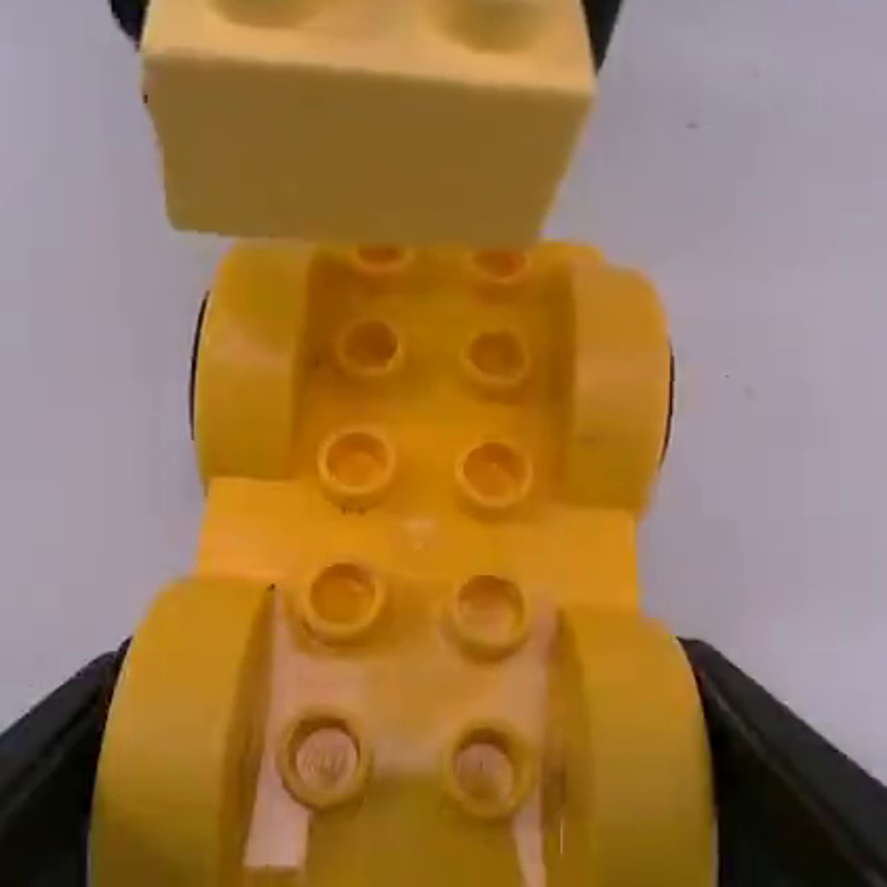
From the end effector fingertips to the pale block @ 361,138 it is 6 centimetres.
